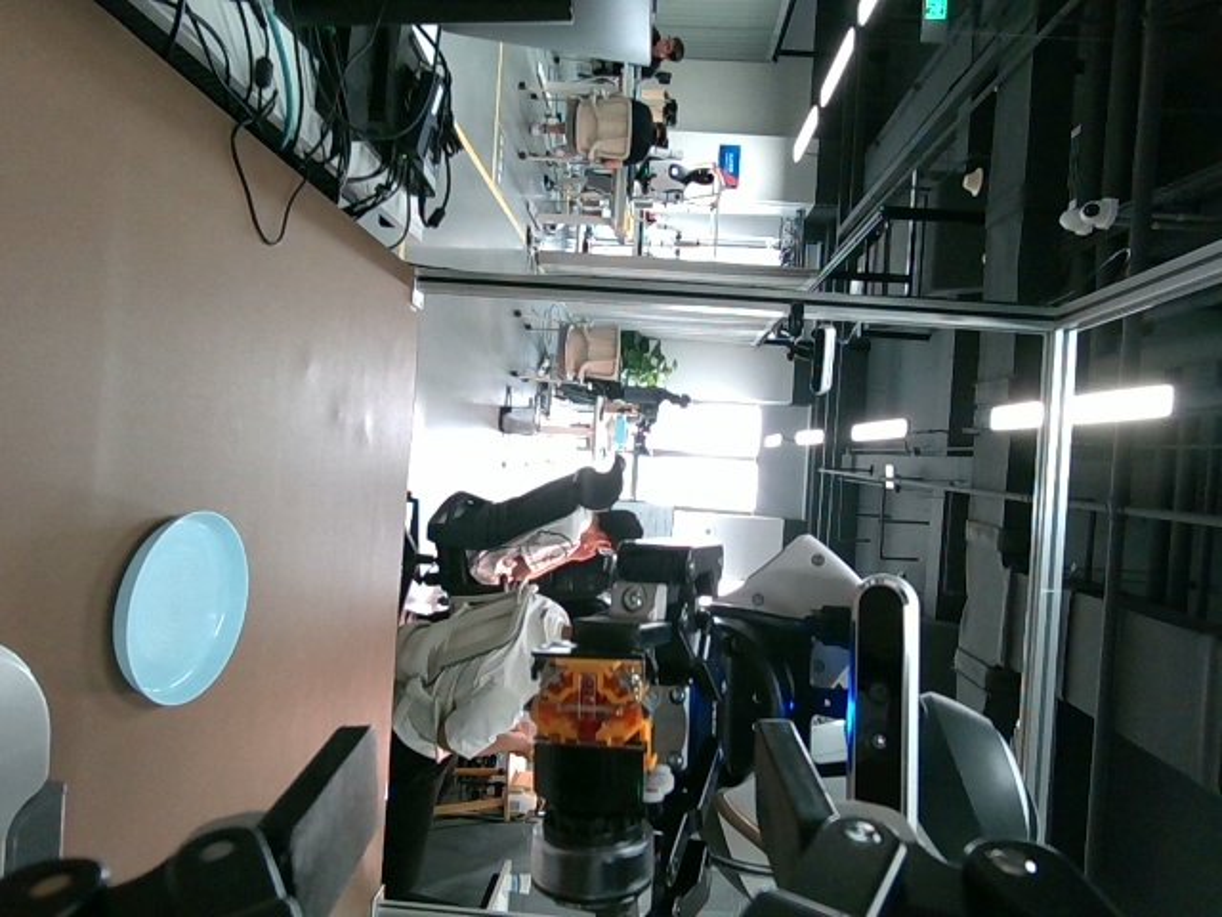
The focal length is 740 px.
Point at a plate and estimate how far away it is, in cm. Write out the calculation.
Position in the image: (180, 610)
Endpoints: (161, 704), (199, 513)
Apparent size = √((199 - 161)² + (704 - 513)²) = 195 px
Actual size ≈ 17.8 cm
Distance = focal length × actual size / apparent size = 740 × 17.8 / 195 = 67.5 cm
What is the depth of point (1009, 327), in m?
1.244
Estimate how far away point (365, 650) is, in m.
1.218
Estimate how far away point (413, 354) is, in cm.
134.7
